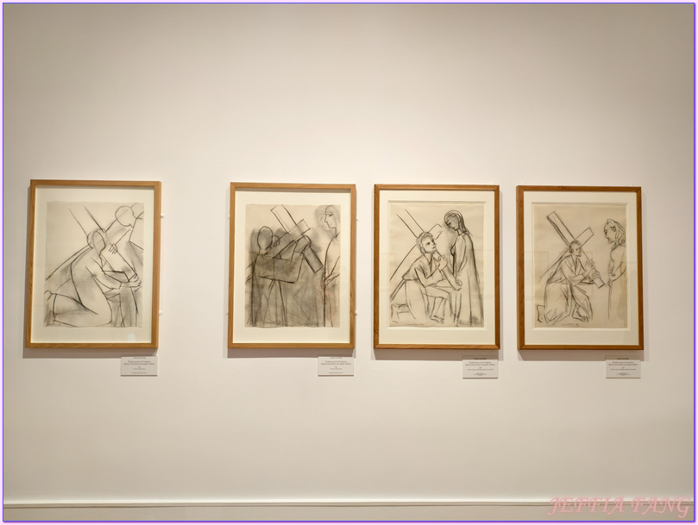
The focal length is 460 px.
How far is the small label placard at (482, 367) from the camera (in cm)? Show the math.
Edges: (462, 368), (498, 368)
Physical size ~ 18.9 cm
Size in pixels = 498 - 462 = 36 px
Depth = focal length * physical size / size in pixels = 460 * 18.9 / 36 = 241.5 cm
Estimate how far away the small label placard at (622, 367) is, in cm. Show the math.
Edges: (605, 367), (640, 367)
Physical size ~ 18.9 cm
Size in pixels = 640 - 605 = 35 px
Depth = focal length * physical size / size in pixels = 460 * 18.9 / 35 = 248.4 cm
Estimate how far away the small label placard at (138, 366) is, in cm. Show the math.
Edges: (120, 366), (157, 366)
Physical size ~ 19.0 cm
Size in pixels = 157 - 120 = 37 px
Depth = focal length * physical size / size in pixels = 460 * 19.0 / 37 = 236.2 cm
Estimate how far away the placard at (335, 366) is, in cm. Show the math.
Edges: (317, 366), (353, 366)
Physical size ~ 18.7 cm
Size in pixels = 353 - 317 = 36 px
Depth = focal length * physical size / size in pixels = 460 * 18.7 / 36 = 238.9 cm
